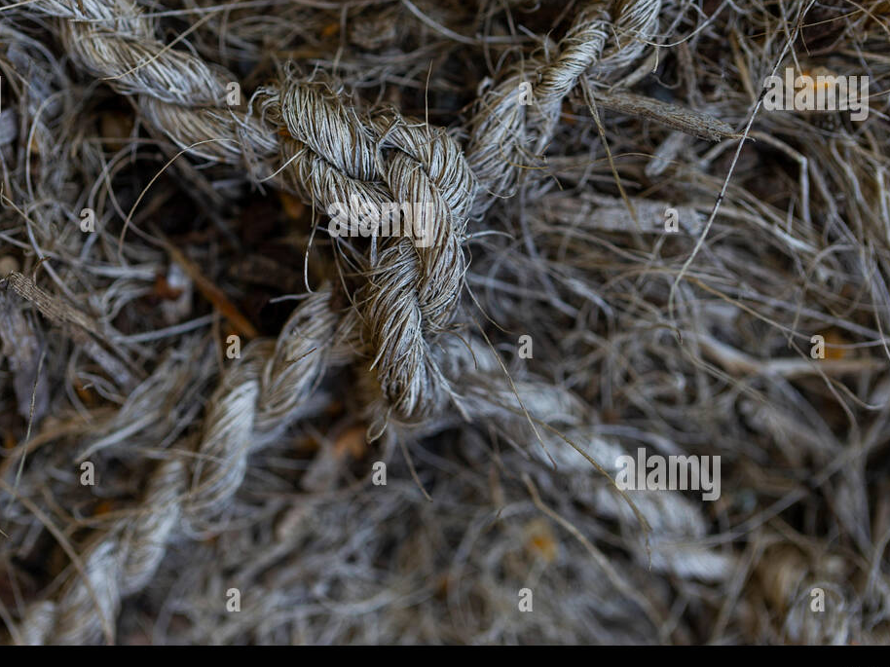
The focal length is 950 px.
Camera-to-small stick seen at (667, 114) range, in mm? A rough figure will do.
97
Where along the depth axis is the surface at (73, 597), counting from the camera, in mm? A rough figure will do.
109
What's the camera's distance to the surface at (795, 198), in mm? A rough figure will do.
110
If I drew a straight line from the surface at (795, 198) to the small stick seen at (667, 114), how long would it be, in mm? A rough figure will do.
24
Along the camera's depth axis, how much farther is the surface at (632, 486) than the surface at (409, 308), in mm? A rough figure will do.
23
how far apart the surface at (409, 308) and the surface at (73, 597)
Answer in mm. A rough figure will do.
53
